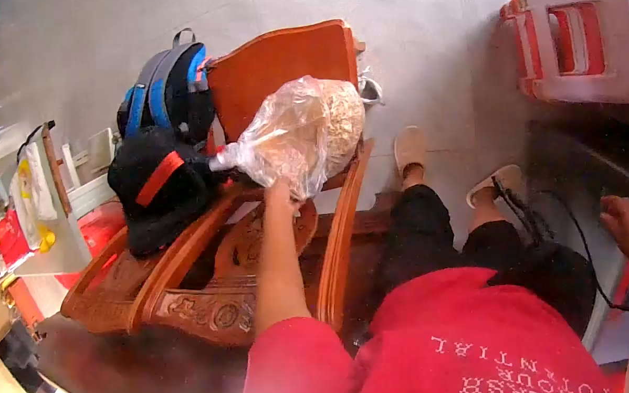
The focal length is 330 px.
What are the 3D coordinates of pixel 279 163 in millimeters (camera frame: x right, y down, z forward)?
(-76, -72, 691)

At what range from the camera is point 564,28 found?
0.546 meters

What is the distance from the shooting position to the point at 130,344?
56.5 centimetres

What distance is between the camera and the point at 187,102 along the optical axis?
90.0 cm

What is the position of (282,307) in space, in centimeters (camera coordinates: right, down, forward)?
(-4.1, 13.1, 37.3)

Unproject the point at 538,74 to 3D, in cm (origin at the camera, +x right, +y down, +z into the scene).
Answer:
(66.1, -41.4, 77.7)

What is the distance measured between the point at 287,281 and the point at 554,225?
0.434 meters

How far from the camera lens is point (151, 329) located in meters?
0.563

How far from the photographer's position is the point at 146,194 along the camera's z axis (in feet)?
3.035

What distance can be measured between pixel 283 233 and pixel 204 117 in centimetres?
58.9

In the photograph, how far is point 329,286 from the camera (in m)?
0.485

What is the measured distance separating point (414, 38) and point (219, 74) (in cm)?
72.7

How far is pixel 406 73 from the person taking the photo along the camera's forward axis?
1184 millimetres

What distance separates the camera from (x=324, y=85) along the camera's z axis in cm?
73.3

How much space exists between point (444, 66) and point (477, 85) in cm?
14.6

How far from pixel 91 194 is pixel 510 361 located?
142.0 cm

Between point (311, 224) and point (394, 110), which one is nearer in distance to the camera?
point (311, 224)

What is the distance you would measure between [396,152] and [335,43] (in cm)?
60.5

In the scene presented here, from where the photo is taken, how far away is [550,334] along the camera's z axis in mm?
246
